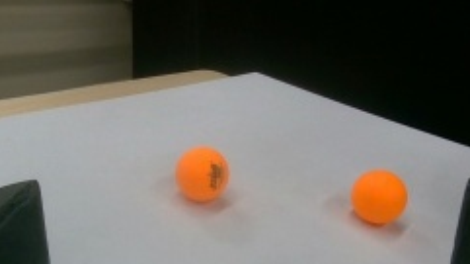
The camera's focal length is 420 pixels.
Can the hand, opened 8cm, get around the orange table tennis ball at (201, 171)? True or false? true
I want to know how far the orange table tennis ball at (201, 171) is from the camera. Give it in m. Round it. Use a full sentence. The orange table tennis ball at (201, 171) sits 0.30m from the camera.
